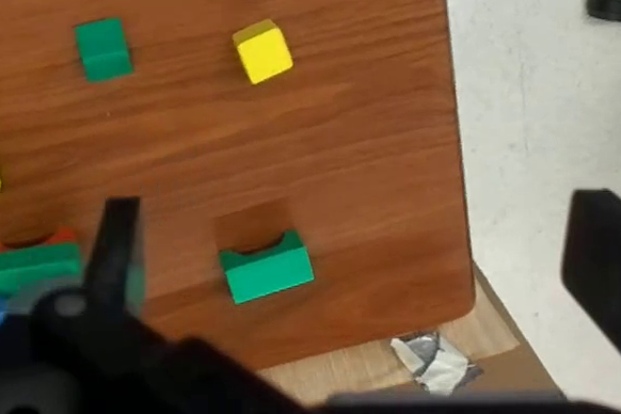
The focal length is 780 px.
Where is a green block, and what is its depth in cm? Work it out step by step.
Position in the image: (265, 271)
Edge pixels: (226, 279), (308, 254)
Apparent size = sqrt((308 - 226)^2 + (279 - 254)^2) = 86 px
Actual size ≈ 6.1 cm
Depth = focal length * actual size / apparent size = 780 * 6.1 / 86 = 55.3 cm
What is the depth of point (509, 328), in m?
0.639
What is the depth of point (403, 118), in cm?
56.5
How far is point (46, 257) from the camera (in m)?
0.506
